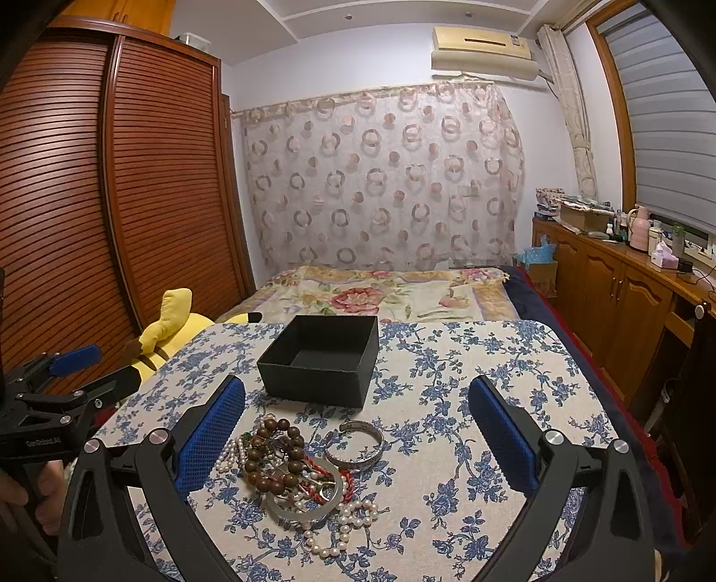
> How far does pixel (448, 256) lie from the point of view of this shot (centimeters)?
215.6 centimeters
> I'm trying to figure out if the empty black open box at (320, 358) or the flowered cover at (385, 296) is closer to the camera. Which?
the empty black open box
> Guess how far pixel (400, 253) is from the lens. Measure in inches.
87.4 inches
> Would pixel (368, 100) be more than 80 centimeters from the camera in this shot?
yes
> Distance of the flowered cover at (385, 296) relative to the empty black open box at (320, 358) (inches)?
36.6 inches
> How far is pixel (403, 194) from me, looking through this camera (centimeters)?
202.6 centimeters
